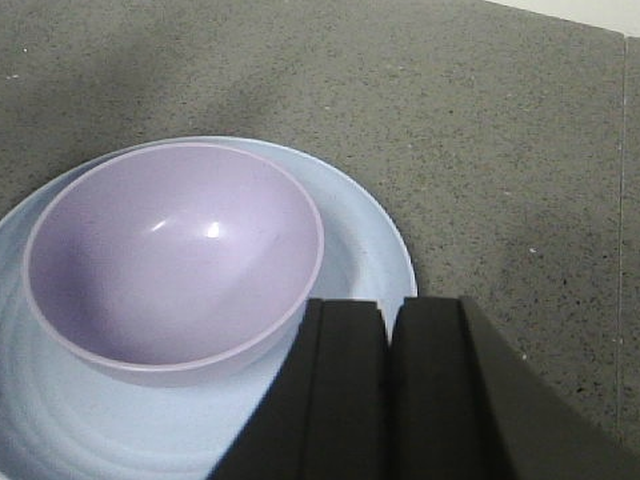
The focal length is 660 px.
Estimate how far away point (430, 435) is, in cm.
8.1
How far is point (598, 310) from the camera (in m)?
0.385
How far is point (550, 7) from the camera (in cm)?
61.5
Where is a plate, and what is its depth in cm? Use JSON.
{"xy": [76, 439], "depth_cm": 28.9}
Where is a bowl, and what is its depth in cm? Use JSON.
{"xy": [171, 264], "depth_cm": 35.1}
